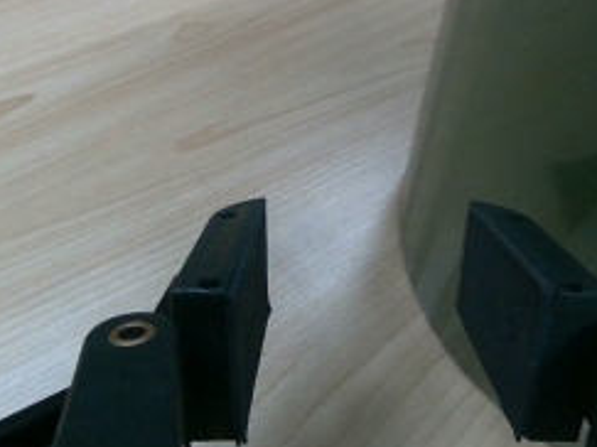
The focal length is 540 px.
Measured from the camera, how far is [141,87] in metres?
0.219

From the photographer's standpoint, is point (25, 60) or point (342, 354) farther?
point (25, 60)

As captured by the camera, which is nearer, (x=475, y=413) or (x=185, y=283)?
(x=185, y=283)

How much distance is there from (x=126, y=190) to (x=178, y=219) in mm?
23

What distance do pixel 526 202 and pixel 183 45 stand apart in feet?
0.587

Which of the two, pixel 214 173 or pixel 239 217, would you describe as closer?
pixel 239 217

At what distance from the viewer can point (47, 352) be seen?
0.157m

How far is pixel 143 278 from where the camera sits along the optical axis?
17.2cm

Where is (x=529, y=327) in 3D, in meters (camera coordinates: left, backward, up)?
(-0.034, -0.077, -0.015)

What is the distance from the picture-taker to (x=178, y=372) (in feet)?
0.213

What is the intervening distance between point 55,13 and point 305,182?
0.142m

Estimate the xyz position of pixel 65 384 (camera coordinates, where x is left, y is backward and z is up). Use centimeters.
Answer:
(6.6, -15.2, -4.6)

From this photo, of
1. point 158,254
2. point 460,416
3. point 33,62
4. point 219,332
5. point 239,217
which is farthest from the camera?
point 33,62

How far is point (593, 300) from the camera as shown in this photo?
71 mm

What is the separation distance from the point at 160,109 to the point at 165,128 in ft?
0.036

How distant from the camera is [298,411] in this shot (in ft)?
0.501

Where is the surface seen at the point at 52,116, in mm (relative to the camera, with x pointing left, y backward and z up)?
(94, -207, 41)

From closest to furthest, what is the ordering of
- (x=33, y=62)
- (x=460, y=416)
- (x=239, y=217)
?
(x=239, y=217) < (x=460, y=416) < (x=33, y=62)

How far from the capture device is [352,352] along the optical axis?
0.163m

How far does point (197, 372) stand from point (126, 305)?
9.6 cm

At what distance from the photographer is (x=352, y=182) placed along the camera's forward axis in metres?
0.199

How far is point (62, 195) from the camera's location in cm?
18.8

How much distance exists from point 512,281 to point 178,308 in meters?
0.052
